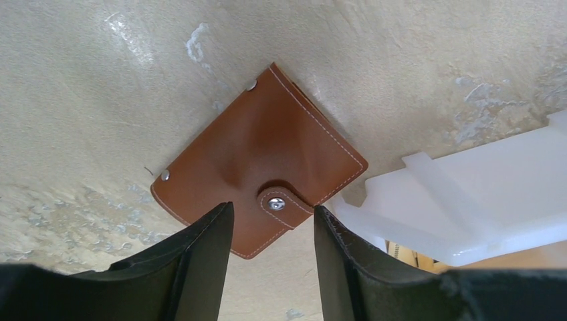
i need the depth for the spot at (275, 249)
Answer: About 8.5 inches.
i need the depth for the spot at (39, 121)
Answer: About 6.0 inches.
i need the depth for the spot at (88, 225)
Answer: About 7.5 inches.
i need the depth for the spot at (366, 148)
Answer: About 7.0 inches.
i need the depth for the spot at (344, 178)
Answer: About 6.5 inches.
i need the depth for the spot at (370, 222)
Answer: About 5.8 inches.
